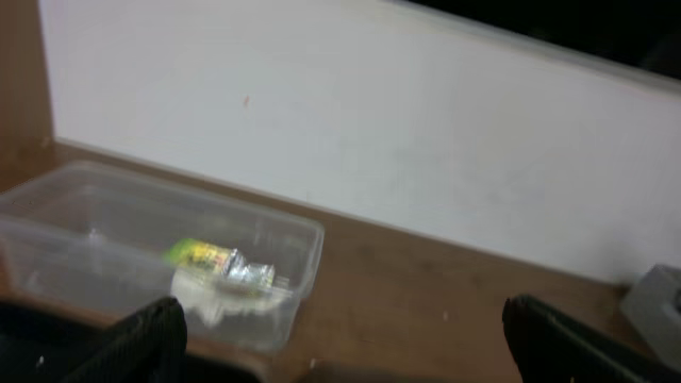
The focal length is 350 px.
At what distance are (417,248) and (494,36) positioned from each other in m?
0.369

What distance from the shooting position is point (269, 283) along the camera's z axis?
414mm

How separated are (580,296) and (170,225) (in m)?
0.700

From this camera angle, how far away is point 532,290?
60.4cm

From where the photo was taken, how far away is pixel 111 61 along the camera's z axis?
0.567 m

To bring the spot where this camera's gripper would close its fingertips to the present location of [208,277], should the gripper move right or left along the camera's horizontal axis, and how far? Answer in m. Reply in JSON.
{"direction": "left", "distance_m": 0.123}

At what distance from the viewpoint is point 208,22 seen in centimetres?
53.5

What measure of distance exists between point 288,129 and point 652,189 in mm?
663

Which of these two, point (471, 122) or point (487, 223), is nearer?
point (471, 122)

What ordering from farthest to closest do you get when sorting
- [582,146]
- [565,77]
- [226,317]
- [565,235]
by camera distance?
1. [565,235]
2. [582,146]
3. [565,77]
4. [226,317]

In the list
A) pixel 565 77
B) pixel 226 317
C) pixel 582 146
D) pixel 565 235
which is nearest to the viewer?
pixel 226 317

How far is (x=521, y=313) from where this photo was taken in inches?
3.45

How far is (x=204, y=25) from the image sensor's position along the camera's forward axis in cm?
53.7

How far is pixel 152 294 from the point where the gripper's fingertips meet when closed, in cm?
31.4

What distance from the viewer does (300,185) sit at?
0.643 meters

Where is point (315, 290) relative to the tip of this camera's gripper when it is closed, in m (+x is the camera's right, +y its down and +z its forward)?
(-0.037, 0.100, 0.373)

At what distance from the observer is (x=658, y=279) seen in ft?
1.894

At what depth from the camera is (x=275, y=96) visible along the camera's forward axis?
22.69 inches

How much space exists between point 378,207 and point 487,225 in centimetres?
21.3

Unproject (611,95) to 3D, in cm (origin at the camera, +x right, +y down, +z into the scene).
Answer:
(43.2, -15.7, 55.1)

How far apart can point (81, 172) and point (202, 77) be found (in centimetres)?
24.4

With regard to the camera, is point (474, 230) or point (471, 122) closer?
point (471, 122)

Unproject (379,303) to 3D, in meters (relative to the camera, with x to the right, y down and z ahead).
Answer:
(0.050, 0.154, 0.477)

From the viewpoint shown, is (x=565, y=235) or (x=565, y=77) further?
(x=565, y=235)

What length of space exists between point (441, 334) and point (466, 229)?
0.866 feet

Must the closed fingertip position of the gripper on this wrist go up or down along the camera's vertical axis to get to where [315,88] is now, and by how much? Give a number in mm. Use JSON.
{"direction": "up", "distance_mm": 204}

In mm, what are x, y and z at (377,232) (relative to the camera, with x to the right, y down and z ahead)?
(63, 74, 643)
